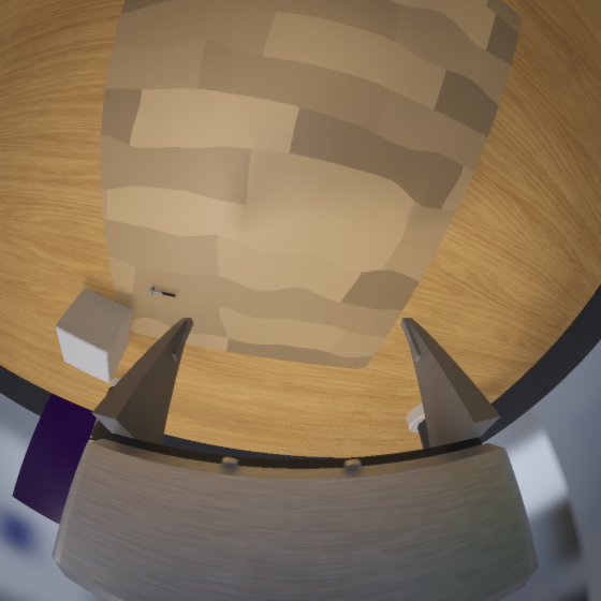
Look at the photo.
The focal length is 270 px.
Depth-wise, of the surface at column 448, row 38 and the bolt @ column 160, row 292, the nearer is the surface at column 448, row 38.
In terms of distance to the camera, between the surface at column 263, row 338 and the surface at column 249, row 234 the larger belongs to the surface at column 263, row 338.
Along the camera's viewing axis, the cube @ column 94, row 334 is 17 centimeters out.
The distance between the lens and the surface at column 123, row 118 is 12 centimeters.
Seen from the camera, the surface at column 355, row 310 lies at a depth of 22 centimeters.
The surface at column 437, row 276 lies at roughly 20 centimeters from the camera.
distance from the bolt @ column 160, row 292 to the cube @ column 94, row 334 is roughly 7 centimeters
